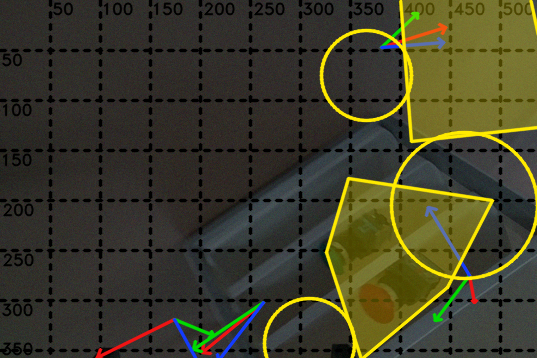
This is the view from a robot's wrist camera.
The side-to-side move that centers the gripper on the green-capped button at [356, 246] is 12.2 centimetres right.
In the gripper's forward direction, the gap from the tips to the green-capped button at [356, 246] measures 21.5 centimetres.
